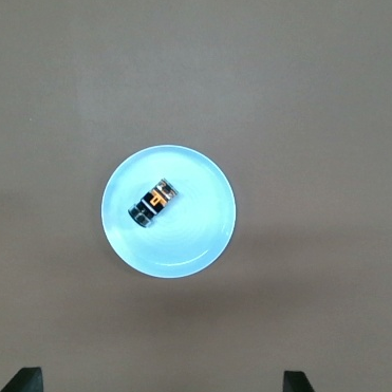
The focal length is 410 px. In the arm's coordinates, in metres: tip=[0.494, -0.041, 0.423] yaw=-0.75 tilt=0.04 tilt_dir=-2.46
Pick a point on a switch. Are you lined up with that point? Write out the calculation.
Switch: at (153, 202)
Going straight down, the gripper lands at: (185, 226)
Offset right in the image ≈ -0.039 m
Offset up in the image ≈ 0.039 m
Image right, in the arm's axes = (cos(yaw), sin(yaw)) = (cos(-0.75), sin(-0.75)) = (0.732, -0.682)
Image up, in the arm's axes = (-sin(yaw), cos(yaw)) = (0.682, 0.732)
Move = offset right × image right + offset up × image up = -0.039 × (0.732, -0.682) + 0.039 × (0.682, 0.732) = (-0.002, 0.055) m
Goal = tip + move = (0.494, -0.041) + (-0.002, 0.055) = (0.492, 0.014) m
Distance to move = √((-0.002)² + 0.055²) = 0.055 m
Lined up (within 0.02 m)? 0.055 ≥ 0.02, so no
